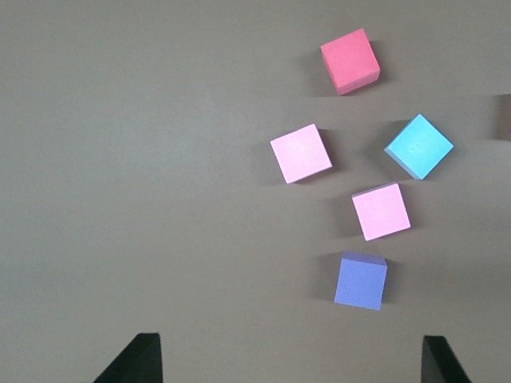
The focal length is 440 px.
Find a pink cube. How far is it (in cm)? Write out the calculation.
Pixel: (352, 65)
Opposite edges: (328, 71), (373, 52)
Apparent size = √((373 - 328)² + (71 - 52)²) = 49 px
Physical size ≈ 6.3 cm
Depth = focal length × physical size / apparent size = 440 × 6.3 / 49 = 56.6 cm
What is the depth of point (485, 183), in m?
0.625
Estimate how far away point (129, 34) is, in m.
0.649
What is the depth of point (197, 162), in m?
0.651
